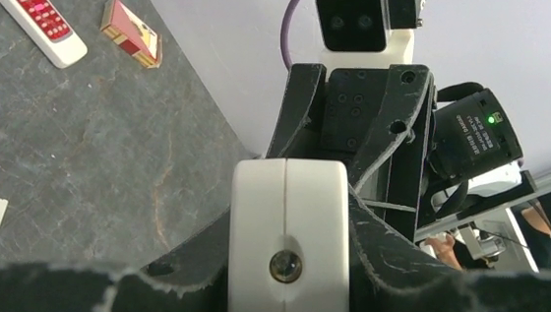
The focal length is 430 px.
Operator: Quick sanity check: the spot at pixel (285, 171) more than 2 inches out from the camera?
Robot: Yes.
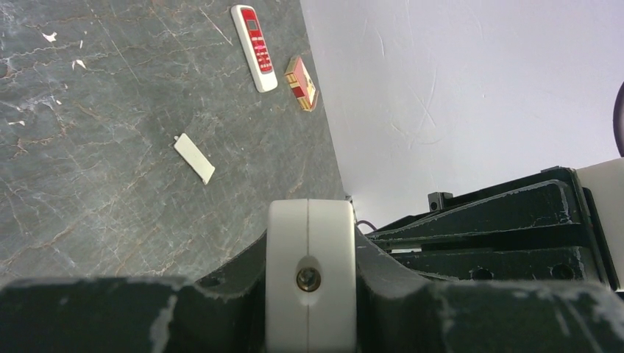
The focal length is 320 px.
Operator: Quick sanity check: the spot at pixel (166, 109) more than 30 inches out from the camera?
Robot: No.
